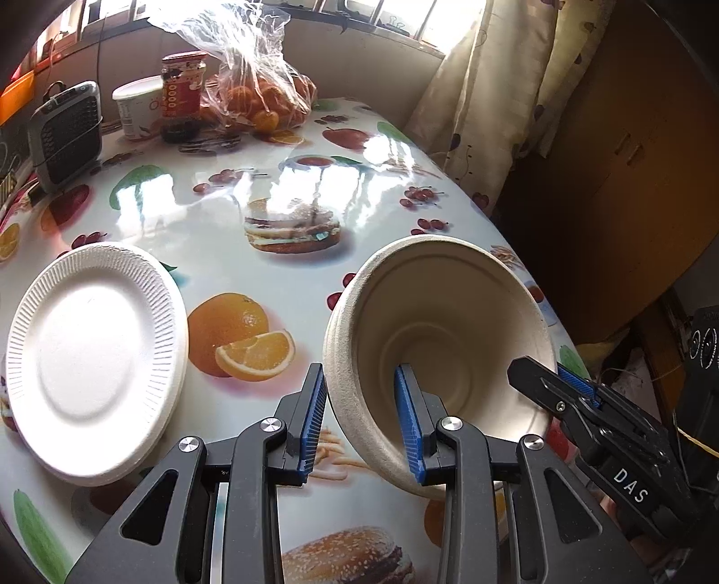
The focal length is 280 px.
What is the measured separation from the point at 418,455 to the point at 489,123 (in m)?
0.624

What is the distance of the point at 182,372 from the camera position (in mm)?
137

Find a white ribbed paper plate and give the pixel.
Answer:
(94,359)

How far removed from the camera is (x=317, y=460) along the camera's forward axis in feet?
0.495

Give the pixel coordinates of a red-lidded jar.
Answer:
(182, 90)

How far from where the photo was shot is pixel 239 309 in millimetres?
191

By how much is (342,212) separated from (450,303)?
174 mm

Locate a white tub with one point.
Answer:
[134, 108]

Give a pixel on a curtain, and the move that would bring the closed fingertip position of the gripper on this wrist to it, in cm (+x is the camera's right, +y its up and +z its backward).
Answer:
(485, 113), offset (27.0, 43.1, -30.6)

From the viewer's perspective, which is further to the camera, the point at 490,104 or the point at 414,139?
the point at 414,139

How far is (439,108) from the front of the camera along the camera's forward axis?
589mm

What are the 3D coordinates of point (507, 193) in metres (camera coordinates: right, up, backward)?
(0.584, 0.419, -0.904)

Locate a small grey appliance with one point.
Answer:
[68, 130]

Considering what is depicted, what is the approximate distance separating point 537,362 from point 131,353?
24.8cm

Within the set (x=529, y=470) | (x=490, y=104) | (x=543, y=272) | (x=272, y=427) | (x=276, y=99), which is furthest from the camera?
(x=543, y=272)

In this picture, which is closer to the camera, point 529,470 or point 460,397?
point 529,470

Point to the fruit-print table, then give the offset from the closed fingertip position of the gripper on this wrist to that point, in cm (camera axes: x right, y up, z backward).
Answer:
[269,279], offset (-7.0, 5.2, -8.2)

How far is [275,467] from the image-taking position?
0.065 metres

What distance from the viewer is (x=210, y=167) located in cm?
26.9

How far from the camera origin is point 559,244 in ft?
2.523

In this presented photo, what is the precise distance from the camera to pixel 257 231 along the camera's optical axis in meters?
0.236

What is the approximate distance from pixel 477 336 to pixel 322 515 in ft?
0.492

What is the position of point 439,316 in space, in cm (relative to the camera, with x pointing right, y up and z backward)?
(5.0, -1.0, -16.3)
